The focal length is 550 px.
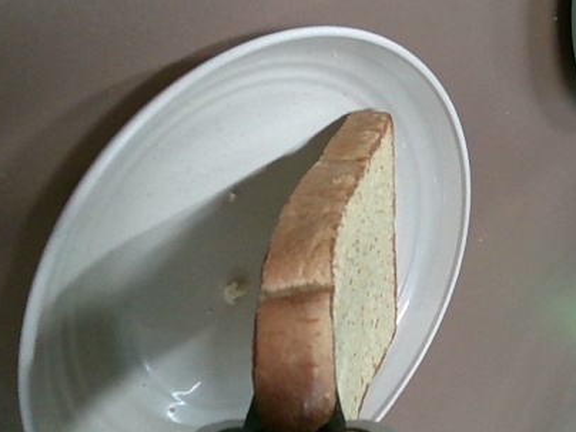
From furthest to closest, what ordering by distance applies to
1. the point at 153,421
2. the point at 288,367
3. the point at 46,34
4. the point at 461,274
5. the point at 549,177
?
the point at 549,177 > the point at 461,274 > the point at 153,421 > the point at 46,34 > the point at 288,367

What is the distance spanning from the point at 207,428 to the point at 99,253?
0.227 ft

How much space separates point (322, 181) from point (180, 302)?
0.073 meters

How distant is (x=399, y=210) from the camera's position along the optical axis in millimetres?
253

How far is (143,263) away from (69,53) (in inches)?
2.69

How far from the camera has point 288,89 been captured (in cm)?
19.3

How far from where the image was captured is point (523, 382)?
18.00 inches

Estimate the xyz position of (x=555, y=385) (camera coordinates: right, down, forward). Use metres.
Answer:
(0.256, 0.163, 0.515)

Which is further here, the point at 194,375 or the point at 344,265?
the point at 194,375

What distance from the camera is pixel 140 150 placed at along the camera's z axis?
167mm

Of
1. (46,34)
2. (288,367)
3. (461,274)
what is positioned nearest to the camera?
(288,367)

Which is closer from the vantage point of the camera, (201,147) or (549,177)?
(201,147)

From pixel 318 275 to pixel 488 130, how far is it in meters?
0.213

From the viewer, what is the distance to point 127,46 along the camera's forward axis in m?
0.166

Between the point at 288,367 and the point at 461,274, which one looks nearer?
the point at 288,367

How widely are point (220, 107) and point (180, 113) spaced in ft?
0.049

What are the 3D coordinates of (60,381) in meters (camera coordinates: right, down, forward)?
(-0.068, 0.049, 0.174)

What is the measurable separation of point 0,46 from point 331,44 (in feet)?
0.334

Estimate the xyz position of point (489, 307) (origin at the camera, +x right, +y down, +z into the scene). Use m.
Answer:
(0.139, 0.063, 0.372)

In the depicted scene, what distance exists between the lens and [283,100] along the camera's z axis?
195 mm

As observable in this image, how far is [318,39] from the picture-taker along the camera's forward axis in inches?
7.35

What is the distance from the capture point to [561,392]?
53.1 centimetres

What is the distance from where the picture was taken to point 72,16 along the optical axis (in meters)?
0.155
